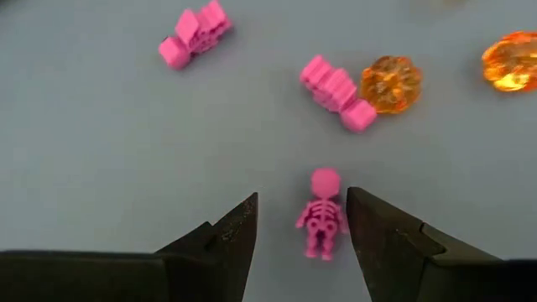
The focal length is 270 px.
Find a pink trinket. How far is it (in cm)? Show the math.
Location: (323, 219)
Edges: (313, 172), (327, 260)
Span in pixels = √((327 - 313)² + (260 - 172)²) = 89 px
Actual span ≈ 3.3 cm
Distance = focal length × actual span / span in pixels = 270 × 3.3 / 89 = 10.0 cm
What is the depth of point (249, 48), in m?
0.13
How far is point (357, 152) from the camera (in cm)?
11.5
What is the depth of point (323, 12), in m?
0.12
